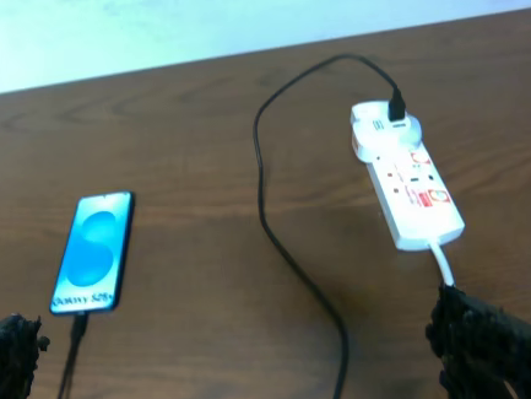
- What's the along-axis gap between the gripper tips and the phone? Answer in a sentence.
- The phone is 30.8 centimeters ahead.
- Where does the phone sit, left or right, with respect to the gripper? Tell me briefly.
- Left, no doubt.
